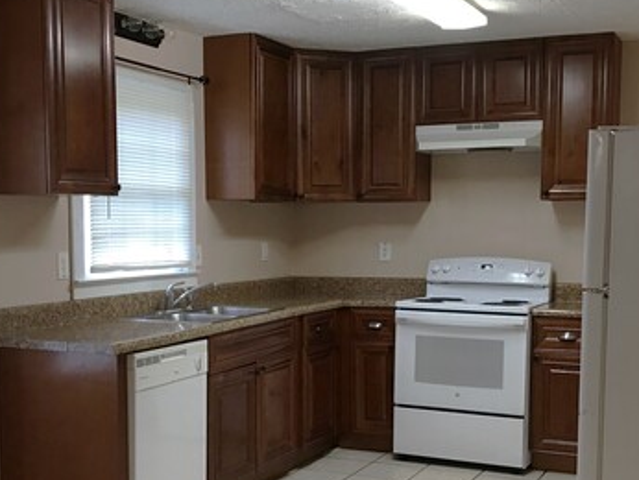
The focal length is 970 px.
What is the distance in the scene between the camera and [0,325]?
3.87 meters

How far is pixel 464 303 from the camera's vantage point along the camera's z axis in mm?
5441

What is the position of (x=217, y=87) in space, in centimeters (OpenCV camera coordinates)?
(-57, -84, 541)

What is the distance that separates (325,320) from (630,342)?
2653mm

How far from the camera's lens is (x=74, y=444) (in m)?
3.72

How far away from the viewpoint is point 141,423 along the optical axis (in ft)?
12.3

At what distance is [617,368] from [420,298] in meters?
2.79

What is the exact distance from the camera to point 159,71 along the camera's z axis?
499 cm

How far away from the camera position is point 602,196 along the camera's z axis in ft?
10.2

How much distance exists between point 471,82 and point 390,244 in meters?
1.16

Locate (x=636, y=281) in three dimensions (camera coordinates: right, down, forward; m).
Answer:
(1.00, 0.13, 3.07)

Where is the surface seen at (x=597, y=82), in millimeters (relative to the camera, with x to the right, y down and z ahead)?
(1502, -849, 5316)

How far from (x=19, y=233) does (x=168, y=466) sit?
1.15m

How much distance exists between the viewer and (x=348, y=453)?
5650 mm

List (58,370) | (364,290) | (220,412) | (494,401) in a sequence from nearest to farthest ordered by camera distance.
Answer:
(58,370), (220,412), (494,401), (364,290)

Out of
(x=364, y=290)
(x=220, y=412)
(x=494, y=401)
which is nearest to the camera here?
(x=220, y=412)

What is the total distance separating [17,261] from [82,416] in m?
0.75

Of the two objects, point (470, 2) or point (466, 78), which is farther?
point (466, 78)

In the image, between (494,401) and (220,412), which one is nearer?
(220,412)

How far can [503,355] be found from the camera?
518 centimetres

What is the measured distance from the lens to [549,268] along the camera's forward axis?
5.64 m

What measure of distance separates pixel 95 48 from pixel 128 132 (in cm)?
80
